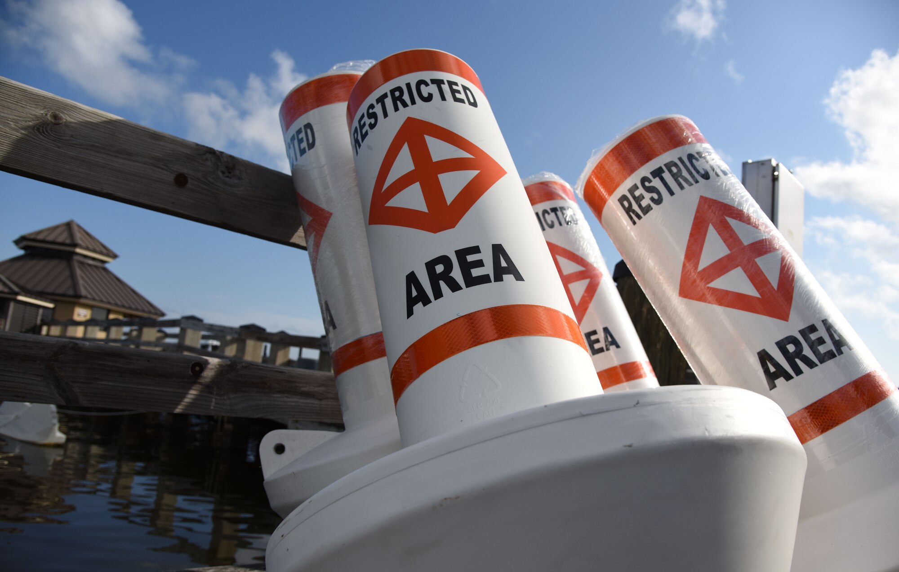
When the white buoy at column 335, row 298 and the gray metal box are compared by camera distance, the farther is the gray metal box.
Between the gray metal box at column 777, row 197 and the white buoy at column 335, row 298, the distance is 1.59 meters.
